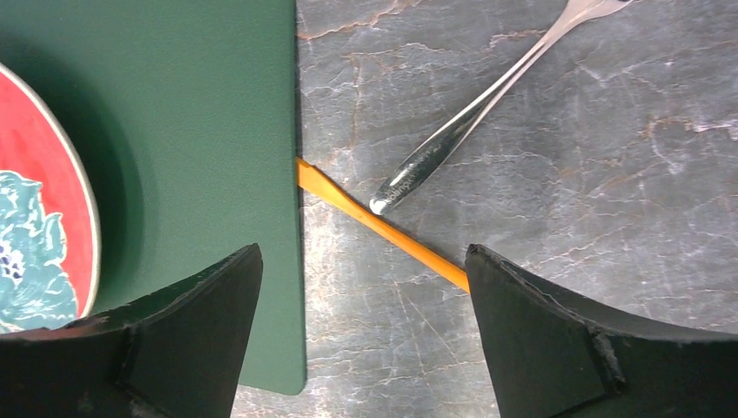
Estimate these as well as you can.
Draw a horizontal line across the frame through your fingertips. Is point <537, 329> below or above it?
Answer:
below
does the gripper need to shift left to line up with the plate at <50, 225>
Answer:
yes
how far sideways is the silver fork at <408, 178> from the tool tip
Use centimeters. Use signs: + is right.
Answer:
2.3
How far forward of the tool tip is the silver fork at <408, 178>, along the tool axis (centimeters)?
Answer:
5.6
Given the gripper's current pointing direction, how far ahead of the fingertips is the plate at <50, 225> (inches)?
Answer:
2.9
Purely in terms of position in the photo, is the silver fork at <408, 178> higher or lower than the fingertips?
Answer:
higher
